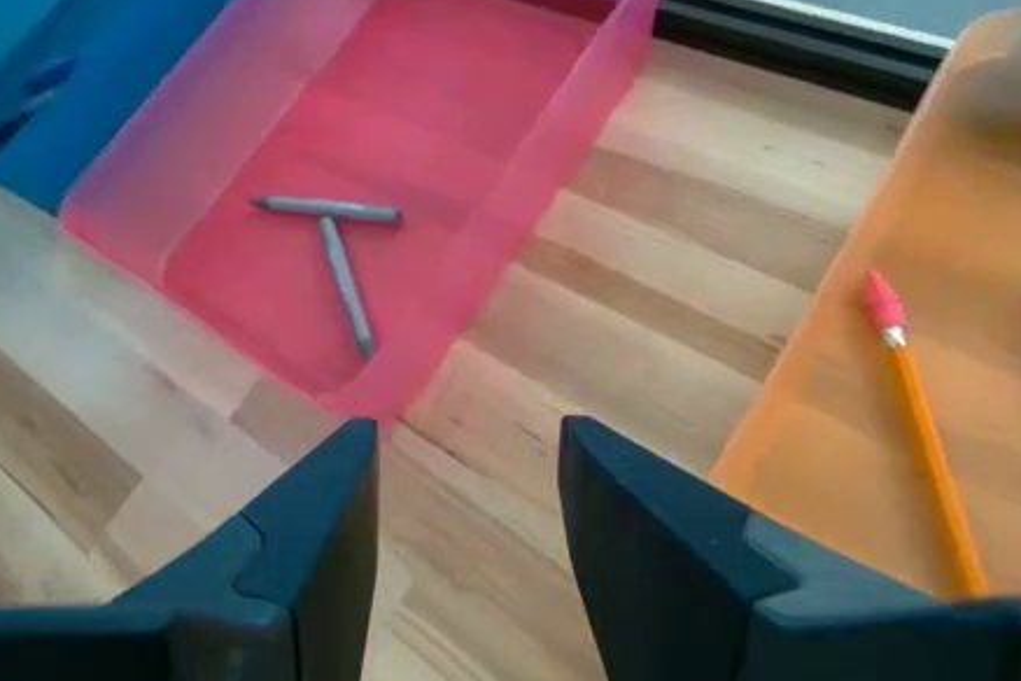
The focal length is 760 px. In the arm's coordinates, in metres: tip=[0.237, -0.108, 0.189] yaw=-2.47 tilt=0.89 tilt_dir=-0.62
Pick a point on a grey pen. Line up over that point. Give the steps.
Grey pen: at (341, 271)
Going straight down, the gripper lands at: (606, 611)
Offset right in the image: about -0.105 m
Offset up in the image: about 0.155 m
Image right, in the arm's axes = (cos(yaw), sin(yaw)) = (cos(-2.47), sin(-2.47)) = (-0.783, -0.622)
Image up, in the arm's axes = (-sin(yaw), cos(yaw)) = (0.622, -0.783)
Move = offset right * image right + offset up * image up = -0.105 * (-0.783, -0.622) + 0.155 * (0.622, -0.783) = (0.179, -0.056) m
Target = tip + move = (0.237, -0.108) + (0.179, -0.056) = (0.416, -0.164) m
Length of the move = sqrt(0.179^2 + (-0.056)^2) = 0.188 m
Lined up before moving (within 0.02 m)? 0.188 >= 0.02, so no
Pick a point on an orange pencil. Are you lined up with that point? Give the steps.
Orange pencil: at (886, 309)
Going straight down, the gripper lands at: (606, 611)
Offset right in the image: about 0.116 m
Offset up in the image: about 0.103 m
Image right, in the arm's axes = (cos(yaw), sin(yaw)) = (cos(-2.47), sin(-2.47)) = (-0.783, -0.622)
Image up, in the arm's axes = (-sin(yaw), cos(yaw)) = (0.622, -0.783)
Move = offset right * image right + offset up * image up = 0.116 * (-0.783, -0.622) + 0.103 * (0.622, -0.783) = (-0.027, -0.153) m
Target = tip + move = (0.237, -0.108) + (-0.027, -0.153) = (0.210, -0.261) m
Length of the move = sqrt((-0.027)^2 + (-0.153)^2) = 0.155 m
Lined up (within 0.02 m)? 0.155 >= 0.02, so no
